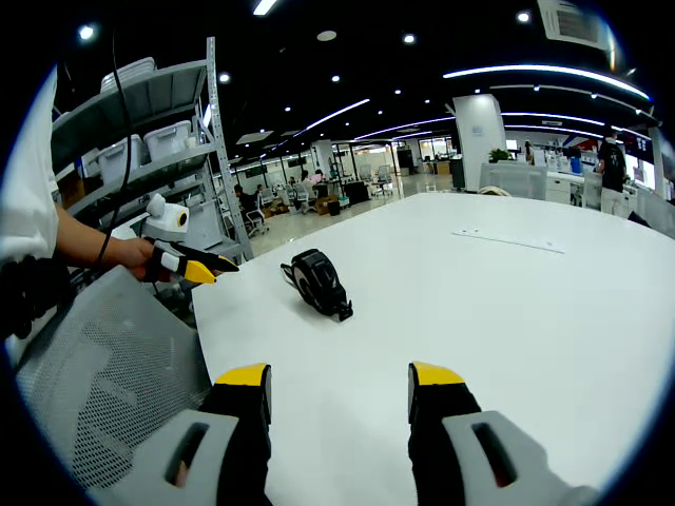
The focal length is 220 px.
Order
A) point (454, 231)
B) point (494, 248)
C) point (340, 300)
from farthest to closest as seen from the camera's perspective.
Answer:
point (454, 231)
point (494, 248)
point (340, 300)

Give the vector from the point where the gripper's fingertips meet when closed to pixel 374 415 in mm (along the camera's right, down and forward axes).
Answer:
(26, 75, 35)

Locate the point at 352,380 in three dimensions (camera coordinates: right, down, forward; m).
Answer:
(0.012, 0.122, 0.204)

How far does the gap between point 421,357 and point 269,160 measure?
599.9cm

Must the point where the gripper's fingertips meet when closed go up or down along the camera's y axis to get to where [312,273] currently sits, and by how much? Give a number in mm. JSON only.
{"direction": "up", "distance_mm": 44}

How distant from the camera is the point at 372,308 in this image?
31.3cm

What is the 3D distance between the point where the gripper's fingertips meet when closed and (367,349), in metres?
0.126

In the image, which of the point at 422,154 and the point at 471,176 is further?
the point at 422,154

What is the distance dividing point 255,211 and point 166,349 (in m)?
4.540

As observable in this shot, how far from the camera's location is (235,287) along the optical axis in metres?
0.482

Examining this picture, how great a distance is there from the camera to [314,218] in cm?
449.9

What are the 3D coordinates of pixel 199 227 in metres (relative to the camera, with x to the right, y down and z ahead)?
(-0.791, -0.188, 1.067)

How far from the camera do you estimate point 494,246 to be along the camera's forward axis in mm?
399

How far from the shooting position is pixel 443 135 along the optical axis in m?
4.813

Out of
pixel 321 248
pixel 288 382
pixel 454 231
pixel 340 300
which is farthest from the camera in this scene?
pixel 321 248

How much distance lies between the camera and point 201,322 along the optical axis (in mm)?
361

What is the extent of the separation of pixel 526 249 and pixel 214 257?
0.634 m

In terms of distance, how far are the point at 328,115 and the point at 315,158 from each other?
3.957ft

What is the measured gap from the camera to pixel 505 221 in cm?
50.9

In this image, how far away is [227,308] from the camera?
0.394 m

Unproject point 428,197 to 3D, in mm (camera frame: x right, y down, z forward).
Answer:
(429, -307, 996)

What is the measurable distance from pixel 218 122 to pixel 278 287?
939mm

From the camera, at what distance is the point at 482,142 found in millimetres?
3810

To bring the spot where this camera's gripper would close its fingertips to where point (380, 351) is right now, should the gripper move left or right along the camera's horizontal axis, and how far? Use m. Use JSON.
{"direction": "right", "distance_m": 0.041}

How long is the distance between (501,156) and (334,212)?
3364 millimetres

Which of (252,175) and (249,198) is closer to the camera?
(249,198)

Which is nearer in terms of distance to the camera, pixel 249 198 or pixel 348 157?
pixel 249 198
